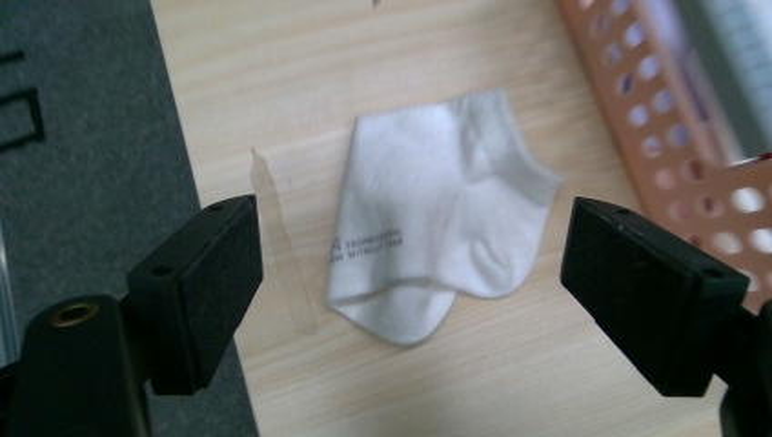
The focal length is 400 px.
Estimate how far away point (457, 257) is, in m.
0.187
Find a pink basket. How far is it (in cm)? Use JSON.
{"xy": [658, 117], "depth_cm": 16.2}
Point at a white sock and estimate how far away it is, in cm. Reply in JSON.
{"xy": [439, 210], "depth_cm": 18.9}
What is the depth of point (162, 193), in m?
0.842
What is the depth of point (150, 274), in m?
0.067
